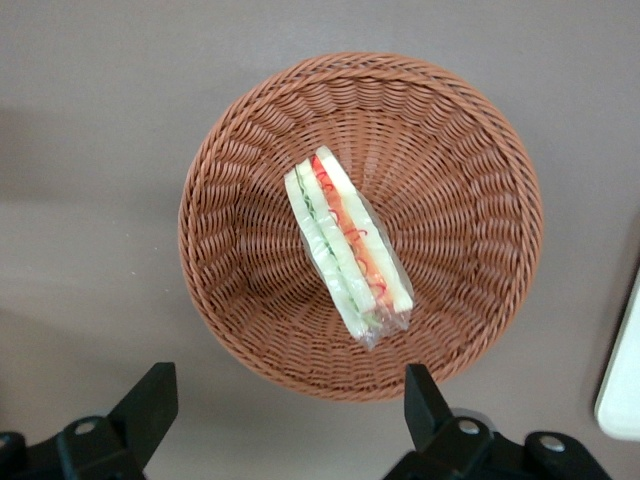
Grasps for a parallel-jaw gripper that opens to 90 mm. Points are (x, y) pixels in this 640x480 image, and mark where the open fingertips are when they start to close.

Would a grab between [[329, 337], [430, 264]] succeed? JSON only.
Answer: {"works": true}

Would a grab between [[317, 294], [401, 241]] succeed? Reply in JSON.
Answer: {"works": true}

